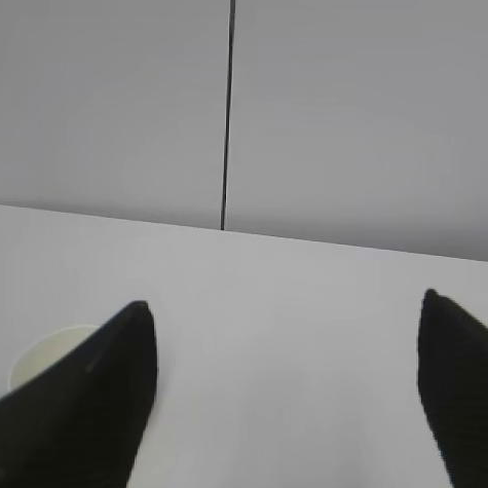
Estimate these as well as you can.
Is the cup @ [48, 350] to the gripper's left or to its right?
Left.
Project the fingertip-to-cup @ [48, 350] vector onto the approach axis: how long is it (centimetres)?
~16.4 cm.
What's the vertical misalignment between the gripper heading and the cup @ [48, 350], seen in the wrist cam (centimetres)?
13.2 cm down.
